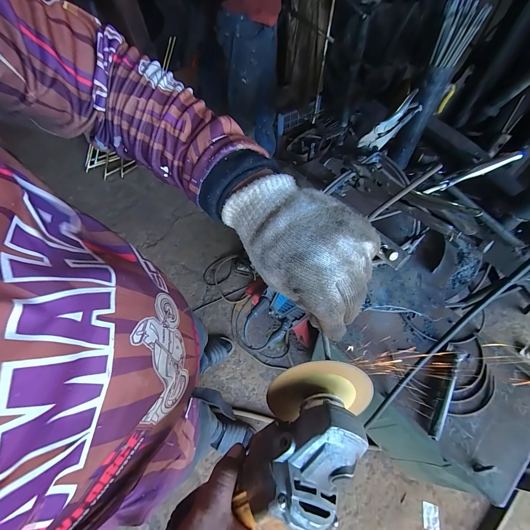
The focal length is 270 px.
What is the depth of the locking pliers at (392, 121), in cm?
49.0
